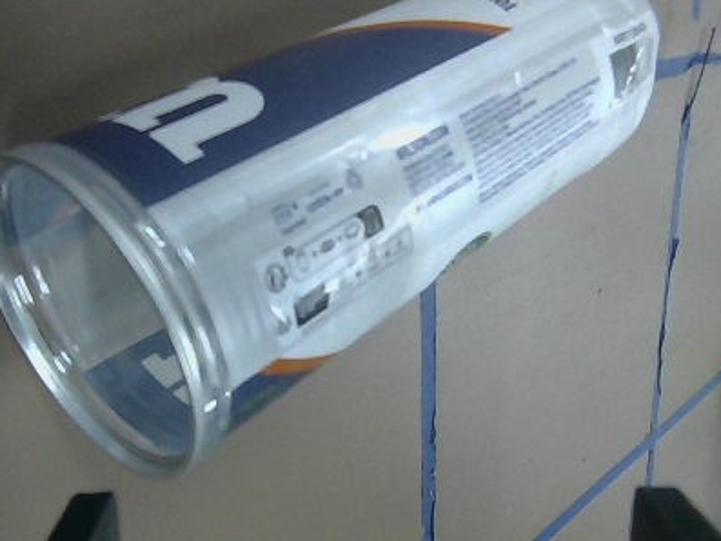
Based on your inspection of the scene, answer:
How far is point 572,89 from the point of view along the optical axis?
9.56 inches

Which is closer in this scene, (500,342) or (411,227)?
(411,227)

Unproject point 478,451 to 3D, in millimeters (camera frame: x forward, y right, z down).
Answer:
(391, 54, 83)

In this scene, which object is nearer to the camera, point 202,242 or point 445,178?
point 202,242

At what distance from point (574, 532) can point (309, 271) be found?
379mm

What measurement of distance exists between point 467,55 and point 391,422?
16.1 cm

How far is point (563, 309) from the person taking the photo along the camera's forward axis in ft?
1.41

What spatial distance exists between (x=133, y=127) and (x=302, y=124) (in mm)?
36

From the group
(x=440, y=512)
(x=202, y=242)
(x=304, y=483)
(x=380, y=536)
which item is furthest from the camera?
(x=440, y=512)

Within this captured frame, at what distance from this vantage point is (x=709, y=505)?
69.7 cm

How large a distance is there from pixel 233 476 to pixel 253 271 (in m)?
0.13

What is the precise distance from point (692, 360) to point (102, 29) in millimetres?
496

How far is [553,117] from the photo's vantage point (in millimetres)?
237

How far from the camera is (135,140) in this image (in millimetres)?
166

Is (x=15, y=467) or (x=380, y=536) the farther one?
(x=380, y=536)

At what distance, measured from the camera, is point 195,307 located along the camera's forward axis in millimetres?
154

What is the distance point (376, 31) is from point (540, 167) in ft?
0.19

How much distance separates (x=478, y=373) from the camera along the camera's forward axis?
37.7cm

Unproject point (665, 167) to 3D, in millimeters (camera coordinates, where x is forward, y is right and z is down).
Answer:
(490, 171, -58)

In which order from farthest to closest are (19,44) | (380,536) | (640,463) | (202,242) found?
(640,463)
(380,536)
(19,44)
(202,242)

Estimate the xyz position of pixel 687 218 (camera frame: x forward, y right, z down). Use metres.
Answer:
(0.530, 0.199, -0.031)

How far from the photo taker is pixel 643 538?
0.14 meters

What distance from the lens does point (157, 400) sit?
19.4 centimetres
